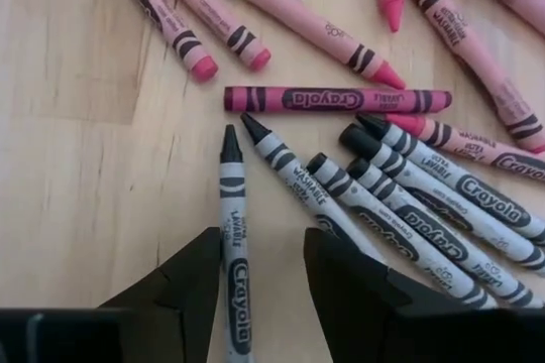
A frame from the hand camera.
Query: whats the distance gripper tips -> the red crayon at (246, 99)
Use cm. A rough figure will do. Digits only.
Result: 5
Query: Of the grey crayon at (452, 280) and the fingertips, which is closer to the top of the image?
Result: the fingertips
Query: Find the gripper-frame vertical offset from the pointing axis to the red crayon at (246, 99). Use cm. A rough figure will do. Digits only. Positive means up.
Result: 4
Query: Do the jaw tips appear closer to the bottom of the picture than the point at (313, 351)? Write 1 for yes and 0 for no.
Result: 0
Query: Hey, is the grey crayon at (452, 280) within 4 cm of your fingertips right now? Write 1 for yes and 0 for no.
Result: 0
